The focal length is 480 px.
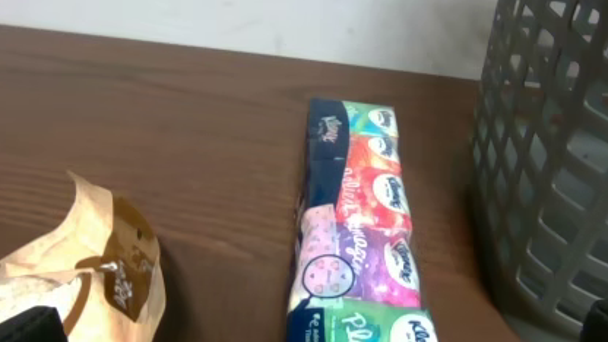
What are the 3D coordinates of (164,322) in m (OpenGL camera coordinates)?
(-0.083, -0.090, -0.280)

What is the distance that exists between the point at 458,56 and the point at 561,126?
410 mm

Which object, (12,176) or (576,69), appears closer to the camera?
(576,69)

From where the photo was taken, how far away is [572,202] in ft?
0.737

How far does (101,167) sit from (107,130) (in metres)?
0.057

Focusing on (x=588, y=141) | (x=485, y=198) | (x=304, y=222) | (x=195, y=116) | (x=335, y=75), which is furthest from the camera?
(x=335, y=75)

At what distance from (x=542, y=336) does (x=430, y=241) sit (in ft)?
0.328

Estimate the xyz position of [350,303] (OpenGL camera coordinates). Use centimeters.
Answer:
(2.2, -6.4, -23.2)

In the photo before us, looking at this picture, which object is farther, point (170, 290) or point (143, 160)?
point (143, 160)

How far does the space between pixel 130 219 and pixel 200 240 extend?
6.5cm

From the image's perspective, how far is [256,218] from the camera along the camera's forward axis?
36.2cm

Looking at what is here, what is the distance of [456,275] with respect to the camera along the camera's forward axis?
1.107 ft

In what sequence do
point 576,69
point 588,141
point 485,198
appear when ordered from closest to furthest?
point 588,141 → point 576,69 → point 485,198

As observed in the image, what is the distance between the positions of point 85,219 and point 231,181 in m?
0.127

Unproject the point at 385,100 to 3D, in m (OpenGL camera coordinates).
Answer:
(0.092, 0.081, -0.545)

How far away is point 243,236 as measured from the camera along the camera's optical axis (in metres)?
0.345

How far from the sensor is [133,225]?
0.918 feet

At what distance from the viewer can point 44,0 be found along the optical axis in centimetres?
59.6

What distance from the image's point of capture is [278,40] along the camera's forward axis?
0.607m

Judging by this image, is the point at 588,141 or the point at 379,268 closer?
the point at 588,141

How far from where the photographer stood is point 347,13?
58.4 cm

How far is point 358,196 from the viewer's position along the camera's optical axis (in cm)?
29.4

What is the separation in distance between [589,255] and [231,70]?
0.437m
